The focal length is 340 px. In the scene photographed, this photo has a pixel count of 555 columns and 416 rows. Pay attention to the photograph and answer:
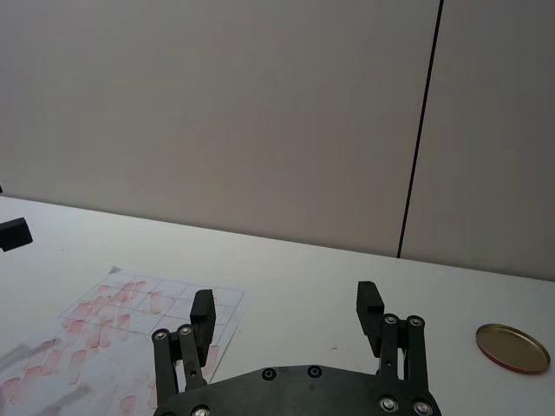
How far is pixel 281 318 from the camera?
39.7 cm

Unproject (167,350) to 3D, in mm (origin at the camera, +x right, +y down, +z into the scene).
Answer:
(-42, 55, 132)

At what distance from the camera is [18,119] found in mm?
604

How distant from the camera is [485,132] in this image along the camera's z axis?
1.351 ft

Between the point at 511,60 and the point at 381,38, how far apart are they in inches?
5.63

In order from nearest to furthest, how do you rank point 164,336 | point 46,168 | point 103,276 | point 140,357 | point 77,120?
1. point 164,336
2. point 140,357
3. point 103,276
4. point 77,120
5. point 46,168

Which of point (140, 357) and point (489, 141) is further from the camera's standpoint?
point (489, 141)

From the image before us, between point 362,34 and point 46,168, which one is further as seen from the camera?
point 46,168

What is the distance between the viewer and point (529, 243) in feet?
1.48

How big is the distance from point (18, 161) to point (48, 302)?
389 mm

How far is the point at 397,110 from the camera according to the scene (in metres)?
0.43

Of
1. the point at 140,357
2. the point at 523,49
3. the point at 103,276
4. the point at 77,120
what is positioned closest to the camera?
the point at 140,357

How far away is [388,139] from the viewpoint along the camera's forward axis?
450mm

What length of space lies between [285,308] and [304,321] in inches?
1.17

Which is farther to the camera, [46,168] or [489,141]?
[46,168]

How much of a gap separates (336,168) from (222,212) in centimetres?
20.7

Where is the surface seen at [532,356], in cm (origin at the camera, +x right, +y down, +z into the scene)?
(26.1, 15.2, 34.5)

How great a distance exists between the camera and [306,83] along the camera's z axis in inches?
17.78

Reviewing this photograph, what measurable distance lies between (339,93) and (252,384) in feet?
1.35

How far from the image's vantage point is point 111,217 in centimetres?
60.9

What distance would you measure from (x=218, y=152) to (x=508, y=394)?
457 millimetres

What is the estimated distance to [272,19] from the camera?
0.43m

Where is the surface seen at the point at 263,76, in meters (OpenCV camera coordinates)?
(-0.018, -0.179, 0.464)
